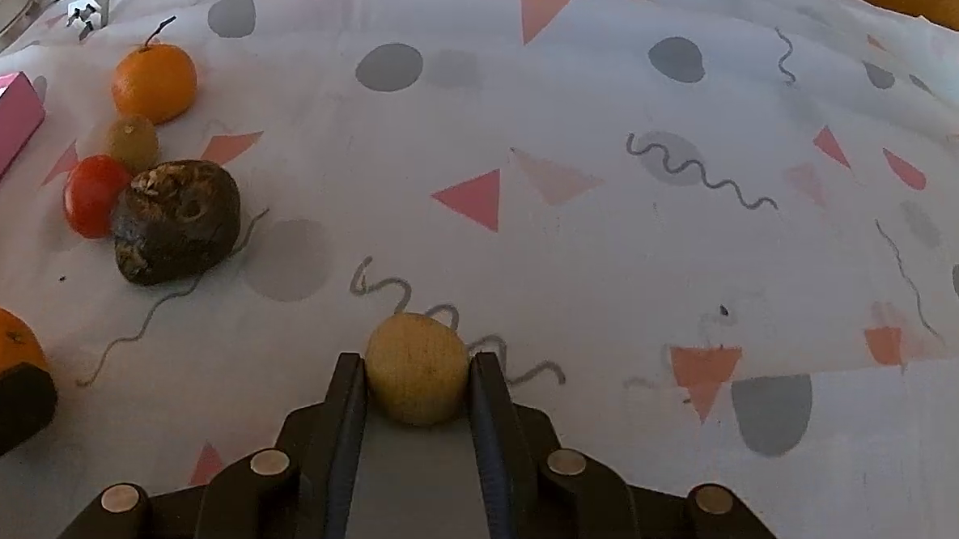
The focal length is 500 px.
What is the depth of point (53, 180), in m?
0.178
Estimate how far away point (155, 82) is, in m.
0.185
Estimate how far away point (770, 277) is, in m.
0.136
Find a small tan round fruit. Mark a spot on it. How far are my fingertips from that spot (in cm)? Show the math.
Where the fingertips would meet: at (418, 371), depth ≈ 12.9 cm
Small tan round fruit: at (417, 380), depth ≈ 10.6 cm
Ahead = object depth - fingertip depth = 10.6 - 12.9 = -2.3 cm
Right of the fingertips ≈ -0.1 cm
Down from the fingertips ≈ -0.4 cm
Distance = √(ahead² + right² + down²) = √((-2.3)² + (-0.1)² + (-0.4)²) = 2.3 cm
